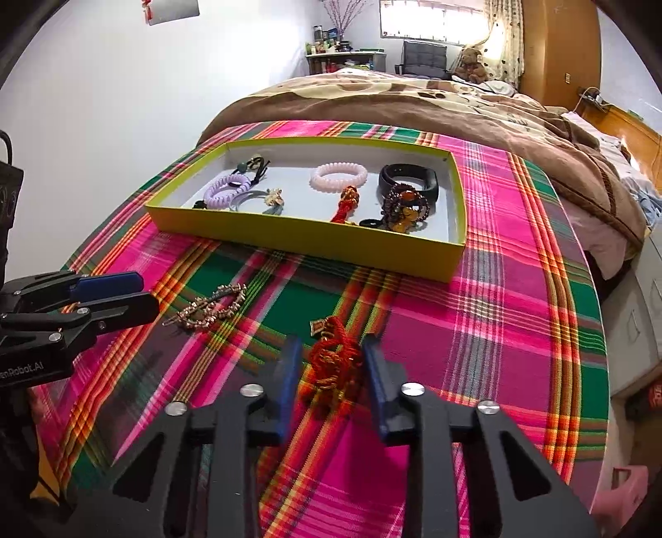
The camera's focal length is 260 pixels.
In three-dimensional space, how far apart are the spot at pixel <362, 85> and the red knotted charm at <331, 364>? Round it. The 3D distance between the spot at pixel <362, 85> and the red knotted charm at <331, 364> comes to 1.09 m.
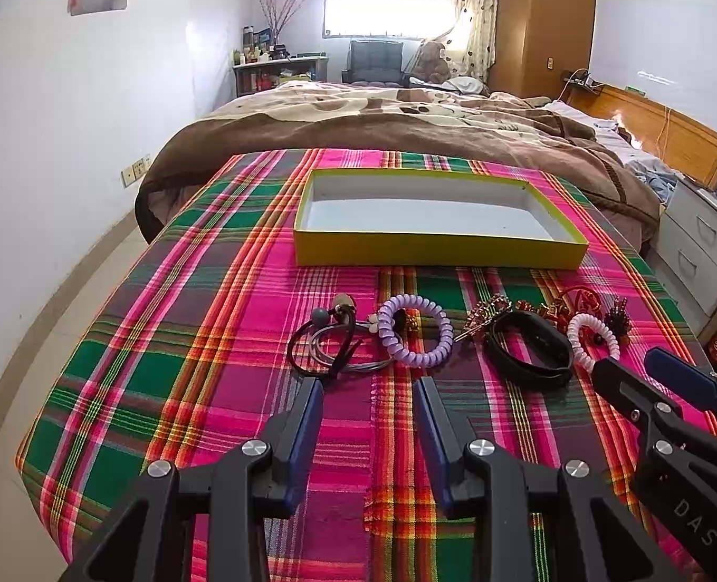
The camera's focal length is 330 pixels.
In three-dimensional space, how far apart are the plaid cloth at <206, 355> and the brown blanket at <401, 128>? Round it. The 3D distance between the plaid cloth at <206, 355> and the brown blanket at <401, 128> comes to 0.87 m.
